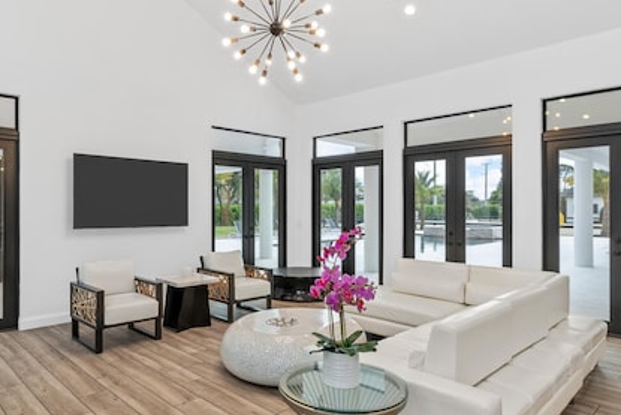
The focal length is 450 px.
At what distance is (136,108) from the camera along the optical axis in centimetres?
601

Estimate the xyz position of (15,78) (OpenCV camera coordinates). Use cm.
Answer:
(-340, -149, 490)

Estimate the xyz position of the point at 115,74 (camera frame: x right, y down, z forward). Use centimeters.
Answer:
(-259, -177, 578)

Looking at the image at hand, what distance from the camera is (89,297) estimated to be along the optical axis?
4461mm

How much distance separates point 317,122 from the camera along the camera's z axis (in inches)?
321

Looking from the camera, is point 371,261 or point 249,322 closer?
point 249,322

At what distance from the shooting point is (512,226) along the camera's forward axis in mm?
6100

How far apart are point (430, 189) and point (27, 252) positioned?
17.9ft

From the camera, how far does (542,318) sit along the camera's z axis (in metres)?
3.65

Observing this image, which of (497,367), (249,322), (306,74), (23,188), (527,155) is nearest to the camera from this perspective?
(497,367)

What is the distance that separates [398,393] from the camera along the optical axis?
2.22 m

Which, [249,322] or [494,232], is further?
[494,232]

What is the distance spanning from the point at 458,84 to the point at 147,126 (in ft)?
14.2

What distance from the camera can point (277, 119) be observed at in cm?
803

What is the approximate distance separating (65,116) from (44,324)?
100 inches

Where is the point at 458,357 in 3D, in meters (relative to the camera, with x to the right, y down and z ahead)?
(0.77, 0.79, 2.47)

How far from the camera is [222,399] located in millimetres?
3376

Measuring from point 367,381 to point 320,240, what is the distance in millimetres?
5992

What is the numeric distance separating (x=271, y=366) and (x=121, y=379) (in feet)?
4.27

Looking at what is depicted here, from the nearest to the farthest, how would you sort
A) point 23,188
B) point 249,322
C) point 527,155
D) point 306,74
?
1. point 249,322
2. point 23,188
3. point 527,155
4. point 306,74

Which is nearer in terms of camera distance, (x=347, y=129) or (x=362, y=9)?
(x=362, y=9)

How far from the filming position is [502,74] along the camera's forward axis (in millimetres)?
6080

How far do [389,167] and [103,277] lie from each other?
14.6 ft
